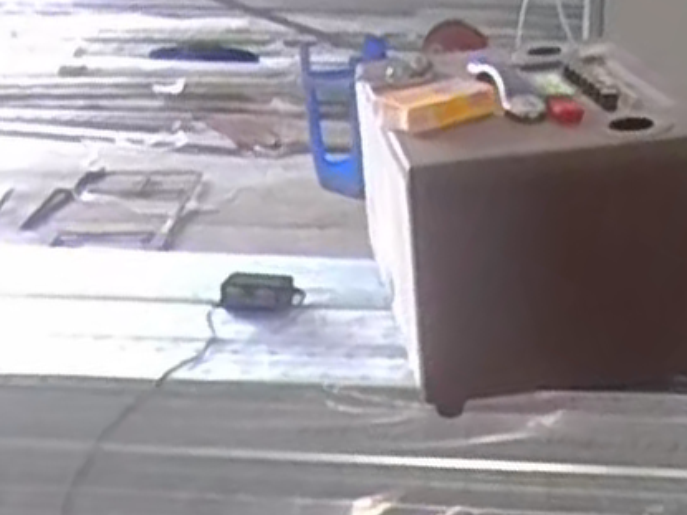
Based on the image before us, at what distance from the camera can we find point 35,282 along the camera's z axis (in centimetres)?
140.6

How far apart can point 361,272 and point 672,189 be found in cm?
39.3

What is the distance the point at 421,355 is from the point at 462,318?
1.83 inches

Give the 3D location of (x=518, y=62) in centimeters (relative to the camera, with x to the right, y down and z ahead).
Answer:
(17.2, -19.1, 122.8)

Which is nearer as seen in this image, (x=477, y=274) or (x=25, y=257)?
(x=477, y=274)

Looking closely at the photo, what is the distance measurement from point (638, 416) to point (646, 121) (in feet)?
0.798

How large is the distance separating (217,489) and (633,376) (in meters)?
0.373

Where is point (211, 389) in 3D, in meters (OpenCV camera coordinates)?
(-0.114, 0.114, 1.076)

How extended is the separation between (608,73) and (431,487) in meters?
0.414

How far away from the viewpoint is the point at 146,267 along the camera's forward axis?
1.347 m

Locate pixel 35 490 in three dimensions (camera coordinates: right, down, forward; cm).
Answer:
(-28.2, 21.3, 114.7)

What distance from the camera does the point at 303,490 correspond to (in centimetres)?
109.8

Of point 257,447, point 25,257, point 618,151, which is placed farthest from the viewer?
point 25,257

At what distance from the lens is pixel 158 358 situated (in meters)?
1.126

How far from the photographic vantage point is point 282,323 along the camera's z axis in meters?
1.168

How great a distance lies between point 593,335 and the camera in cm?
104.9

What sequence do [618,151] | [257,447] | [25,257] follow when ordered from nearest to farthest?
[618,151], [257,447], [25,257]

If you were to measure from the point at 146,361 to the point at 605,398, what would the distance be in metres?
0.405

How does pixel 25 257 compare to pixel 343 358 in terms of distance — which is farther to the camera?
pixel 25 257

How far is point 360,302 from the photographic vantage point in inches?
48.47

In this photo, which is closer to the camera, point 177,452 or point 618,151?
point 618,151

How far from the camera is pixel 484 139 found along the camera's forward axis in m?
1.011

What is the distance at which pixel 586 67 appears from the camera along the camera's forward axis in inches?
46.18
